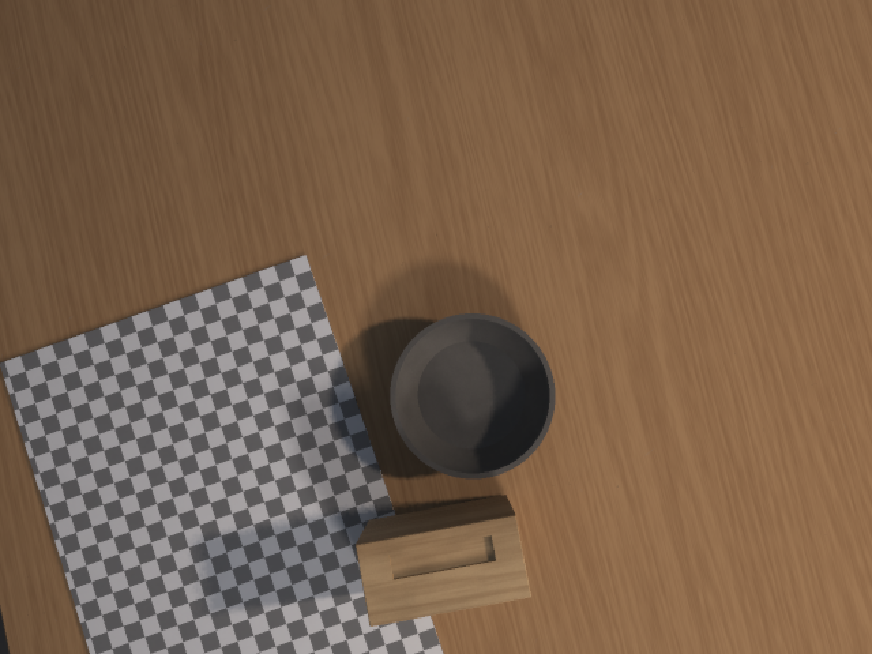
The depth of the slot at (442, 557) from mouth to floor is 0.3 centimeters.
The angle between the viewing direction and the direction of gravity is 4 degrees.
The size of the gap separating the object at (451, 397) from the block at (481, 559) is 1.7 centimeters.
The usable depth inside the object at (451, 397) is 2.5 centimeters.
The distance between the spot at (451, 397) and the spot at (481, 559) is 11.4 centimeters.
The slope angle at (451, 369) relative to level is 0 degrees.
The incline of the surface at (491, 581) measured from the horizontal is 0 degrees.
